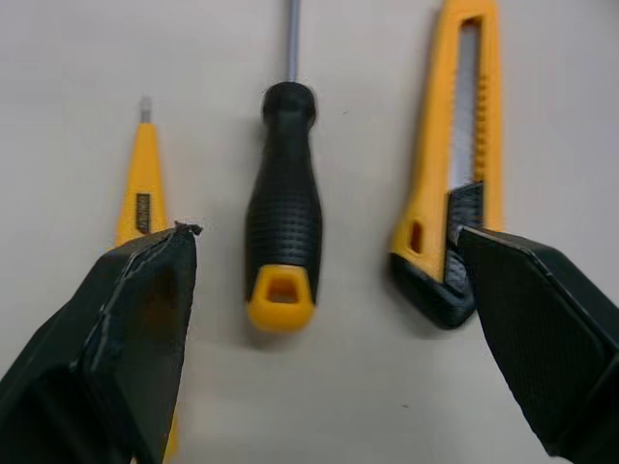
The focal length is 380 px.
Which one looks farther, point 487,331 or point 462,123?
point 462,123

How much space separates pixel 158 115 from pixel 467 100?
12.5cm

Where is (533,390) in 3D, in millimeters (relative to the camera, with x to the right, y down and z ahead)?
(41, 29, 69)

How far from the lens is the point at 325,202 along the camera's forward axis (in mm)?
136

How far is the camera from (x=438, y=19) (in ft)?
0.56

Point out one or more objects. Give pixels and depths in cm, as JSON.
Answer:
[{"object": "screwdriver", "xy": [282, 233], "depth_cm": 11.9}, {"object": "long yellow knife", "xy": [455, 164], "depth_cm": 13.9}, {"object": "thin yellow tester pen", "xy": [141, 188], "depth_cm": 13.3}]

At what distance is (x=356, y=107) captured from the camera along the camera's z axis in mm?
153

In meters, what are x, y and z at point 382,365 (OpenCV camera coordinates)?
(0.022, 0.041, 0.115)

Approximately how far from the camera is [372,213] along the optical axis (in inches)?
5.27

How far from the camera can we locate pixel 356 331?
120mm

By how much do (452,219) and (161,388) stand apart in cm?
10.2

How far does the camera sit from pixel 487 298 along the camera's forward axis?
0.08 meters

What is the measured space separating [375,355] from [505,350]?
0.05 m

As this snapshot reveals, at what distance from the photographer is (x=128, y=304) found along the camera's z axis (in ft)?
0.20

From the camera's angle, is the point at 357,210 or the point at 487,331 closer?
the point at 487,331

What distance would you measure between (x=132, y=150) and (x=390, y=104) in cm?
10.3

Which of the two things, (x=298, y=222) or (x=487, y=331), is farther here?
(x=298, y=222)

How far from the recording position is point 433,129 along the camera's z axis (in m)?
0.14
